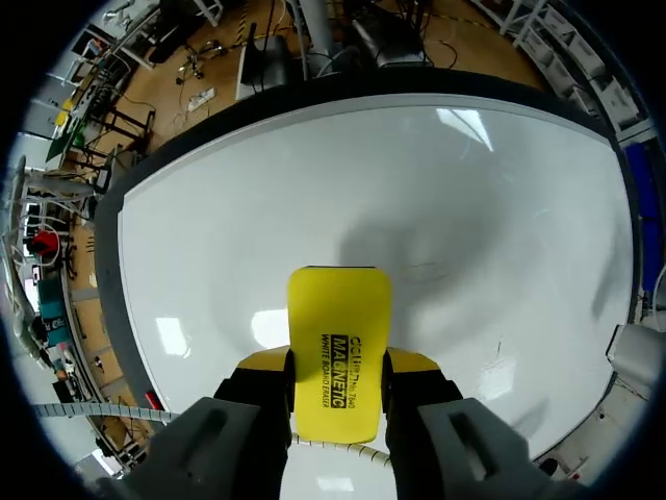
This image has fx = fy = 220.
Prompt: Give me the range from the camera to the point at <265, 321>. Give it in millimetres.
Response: The camera is 173 mm from the point at <265, 321>.

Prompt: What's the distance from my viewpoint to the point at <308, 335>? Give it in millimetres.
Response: Roughly 92 mm.

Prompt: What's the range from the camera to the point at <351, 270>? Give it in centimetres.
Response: 9.5 cm from the camera.

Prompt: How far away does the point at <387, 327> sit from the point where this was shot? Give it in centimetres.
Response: It's roughly 9.2 cm from the lens.

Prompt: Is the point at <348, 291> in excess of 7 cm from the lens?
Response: Yep.

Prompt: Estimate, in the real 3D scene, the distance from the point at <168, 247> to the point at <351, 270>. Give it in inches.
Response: Straight line: 8.3 in.

